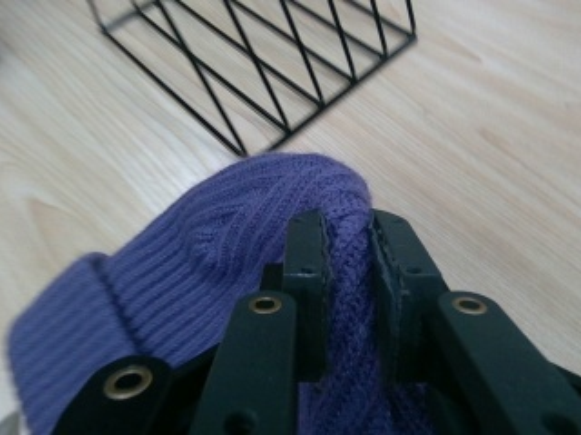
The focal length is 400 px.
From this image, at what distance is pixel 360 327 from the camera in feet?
0.295

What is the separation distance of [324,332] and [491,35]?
29.4 centimetres

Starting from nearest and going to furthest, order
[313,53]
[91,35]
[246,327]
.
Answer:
[246,327]
[313,53]
[91,35]

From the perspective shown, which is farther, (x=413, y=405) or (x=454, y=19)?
(x=454, y=19)

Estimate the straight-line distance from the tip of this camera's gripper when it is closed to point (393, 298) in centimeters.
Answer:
3.6

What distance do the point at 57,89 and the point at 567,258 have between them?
35.6 centimetres

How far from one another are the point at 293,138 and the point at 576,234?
17.3cm

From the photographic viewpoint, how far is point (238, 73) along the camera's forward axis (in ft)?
0.947

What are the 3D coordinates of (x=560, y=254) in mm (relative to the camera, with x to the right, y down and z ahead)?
(144, 20, 202)

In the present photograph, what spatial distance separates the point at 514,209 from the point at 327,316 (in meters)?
0.180

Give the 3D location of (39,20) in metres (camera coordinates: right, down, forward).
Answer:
(-0.213, -0.167, 0.344)

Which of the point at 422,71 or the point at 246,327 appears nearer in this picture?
the point at 246,327

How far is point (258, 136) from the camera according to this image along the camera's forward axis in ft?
0.852

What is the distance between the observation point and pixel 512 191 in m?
0.222

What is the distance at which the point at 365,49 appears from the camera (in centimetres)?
28.6

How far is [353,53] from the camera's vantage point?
286 millimetres

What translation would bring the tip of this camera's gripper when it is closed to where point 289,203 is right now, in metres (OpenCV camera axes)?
(-0.015, -0.011, 0.027)

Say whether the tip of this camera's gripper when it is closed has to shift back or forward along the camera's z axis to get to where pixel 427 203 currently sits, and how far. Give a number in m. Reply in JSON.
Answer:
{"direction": "forward", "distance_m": 0.112}

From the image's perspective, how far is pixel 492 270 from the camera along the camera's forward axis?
20.2 centimetres

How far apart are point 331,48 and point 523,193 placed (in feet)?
0.554

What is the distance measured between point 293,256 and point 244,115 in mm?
204

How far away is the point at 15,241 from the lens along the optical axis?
0.243m

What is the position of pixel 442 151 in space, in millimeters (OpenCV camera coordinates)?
(94, -41, 239)

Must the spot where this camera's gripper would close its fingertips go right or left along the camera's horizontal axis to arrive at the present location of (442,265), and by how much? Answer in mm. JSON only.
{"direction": "right", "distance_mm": 66}

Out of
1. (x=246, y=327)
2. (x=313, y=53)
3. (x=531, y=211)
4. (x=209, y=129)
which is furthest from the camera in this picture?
(x=313, y=53)

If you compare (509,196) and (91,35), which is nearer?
(509,196)

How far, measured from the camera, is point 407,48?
0.284m
